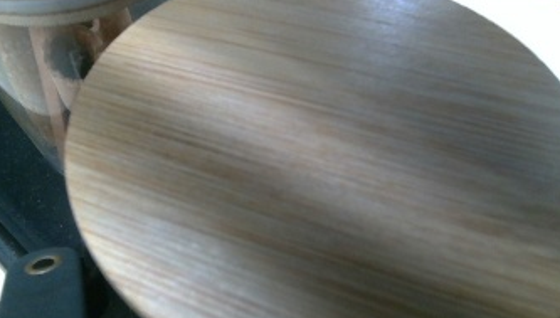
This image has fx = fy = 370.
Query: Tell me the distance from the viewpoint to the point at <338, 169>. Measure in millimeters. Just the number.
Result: 42
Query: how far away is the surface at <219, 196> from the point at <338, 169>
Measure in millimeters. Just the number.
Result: 14
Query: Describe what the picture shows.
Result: A close-up of a round, wood-grained disc fills most of the view, with part of a rounded container at the upper left and a dark piece with a metal-rimmed hole at the lower left.
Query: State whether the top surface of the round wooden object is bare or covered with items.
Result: Bare, with nothing on it
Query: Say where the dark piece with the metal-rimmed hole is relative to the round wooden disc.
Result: The dark piece is next to the wooden disc, at its lower left.
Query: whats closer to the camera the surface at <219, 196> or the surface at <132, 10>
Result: surface at <219, 196>
